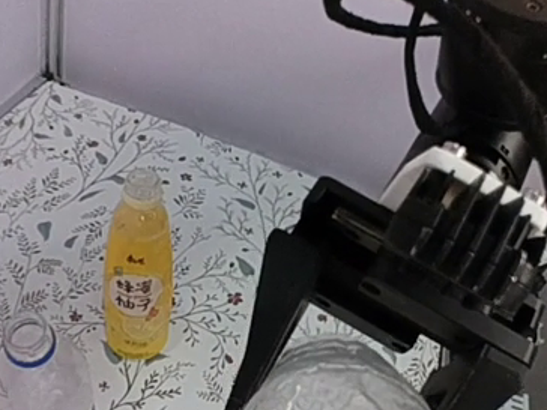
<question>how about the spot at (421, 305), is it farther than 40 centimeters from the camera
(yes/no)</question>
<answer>no</answer>
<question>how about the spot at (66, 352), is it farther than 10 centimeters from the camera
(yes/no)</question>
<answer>yes</answer>
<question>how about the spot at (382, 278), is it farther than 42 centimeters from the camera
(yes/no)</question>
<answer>no</answer>
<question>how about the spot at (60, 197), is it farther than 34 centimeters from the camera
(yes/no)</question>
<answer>yes</answer>
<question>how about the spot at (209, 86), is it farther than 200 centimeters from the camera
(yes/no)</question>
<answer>no</answer>
